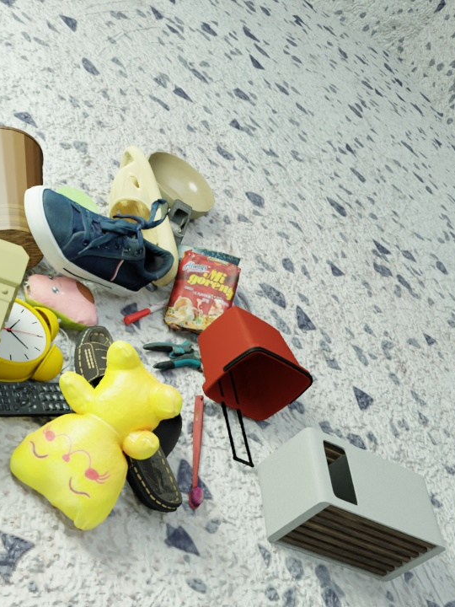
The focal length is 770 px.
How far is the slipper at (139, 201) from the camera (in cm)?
125.7
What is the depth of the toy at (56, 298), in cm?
105.0
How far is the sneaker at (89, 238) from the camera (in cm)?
106.7
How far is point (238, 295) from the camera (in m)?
1.371
